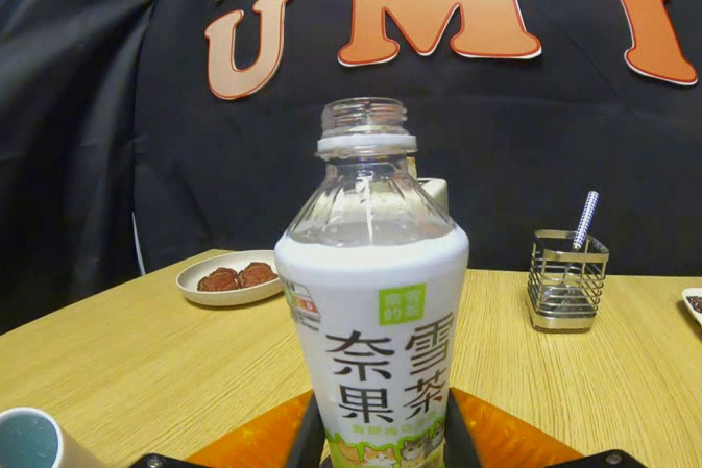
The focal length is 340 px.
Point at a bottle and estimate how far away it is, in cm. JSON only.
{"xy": [373, 247], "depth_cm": 8.0}
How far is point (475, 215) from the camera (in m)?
0.510
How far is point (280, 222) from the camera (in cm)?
67.9
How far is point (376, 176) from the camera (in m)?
0.090
